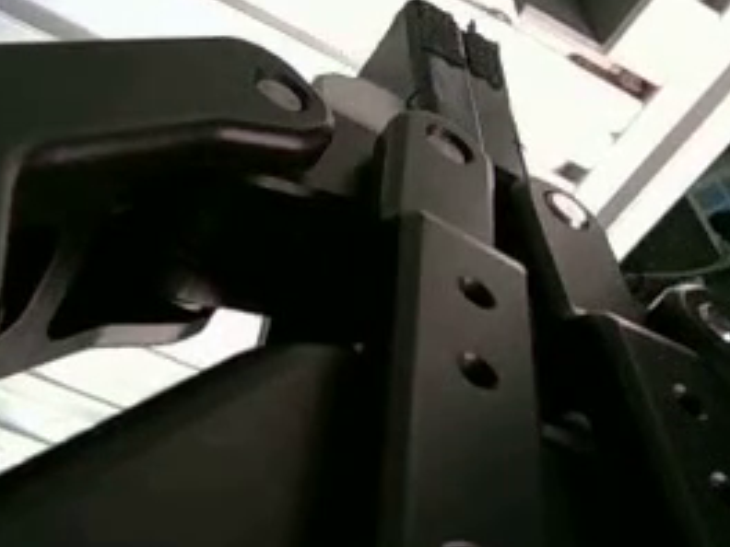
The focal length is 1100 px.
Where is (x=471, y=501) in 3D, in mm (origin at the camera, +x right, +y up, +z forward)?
(7, -16, 77)

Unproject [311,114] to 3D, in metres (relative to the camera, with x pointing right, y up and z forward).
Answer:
(-0.006, 0.017, 0.120)

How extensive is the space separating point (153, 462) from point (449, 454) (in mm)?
21

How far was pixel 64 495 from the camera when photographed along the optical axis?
69mm

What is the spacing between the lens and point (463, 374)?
0.09 m

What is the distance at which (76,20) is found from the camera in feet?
1.20

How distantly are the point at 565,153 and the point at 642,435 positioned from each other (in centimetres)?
31.3

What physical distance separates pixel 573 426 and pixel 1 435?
0.43 metres

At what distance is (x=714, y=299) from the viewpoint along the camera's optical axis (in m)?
0.14

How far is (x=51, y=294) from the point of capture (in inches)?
4.08

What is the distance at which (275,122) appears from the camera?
0.378 feet

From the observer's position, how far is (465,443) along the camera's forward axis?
0.08 metres

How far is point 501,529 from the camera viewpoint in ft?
0.25

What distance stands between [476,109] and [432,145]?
2.6 centimetres

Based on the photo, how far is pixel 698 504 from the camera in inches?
3.53

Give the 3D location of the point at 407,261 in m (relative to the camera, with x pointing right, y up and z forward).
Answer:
(0.004, 0.001, 0.100)
